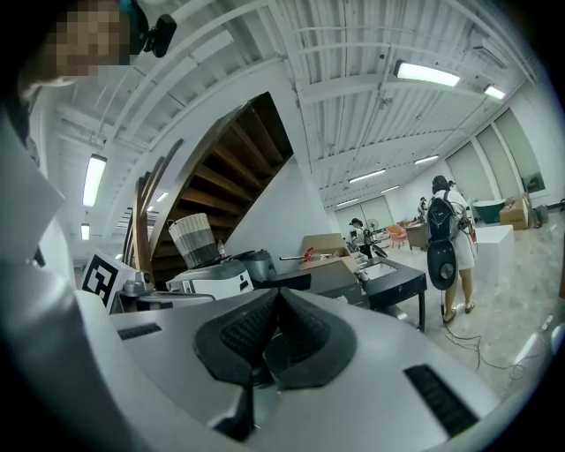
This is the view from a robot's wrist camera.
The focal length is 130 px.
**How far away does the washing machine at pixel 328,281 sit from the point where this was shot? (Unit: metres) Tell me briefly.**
0.66 meters.

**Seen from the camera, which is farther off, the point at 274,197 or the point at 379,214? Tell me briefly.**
Probably the point at 379,214.

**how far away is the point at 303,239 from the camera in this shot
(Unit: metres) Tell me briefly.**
Somewhere near 2.06 meters.

